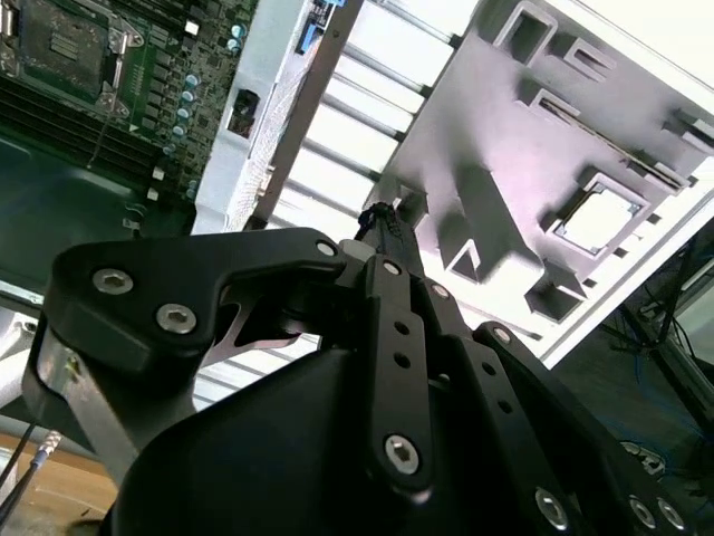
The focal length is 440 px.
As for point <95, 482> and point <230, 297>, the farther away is point <95, 482>.
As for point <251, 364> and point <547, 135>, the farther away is point <251, 364>.
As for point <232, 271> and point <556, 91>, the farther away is point <556, 91>.
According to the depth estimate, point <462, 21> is 31 cm from the camera.
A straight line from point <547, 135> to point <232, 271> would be 33 cm long.
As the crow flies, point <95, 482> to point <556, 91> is 104 cm.
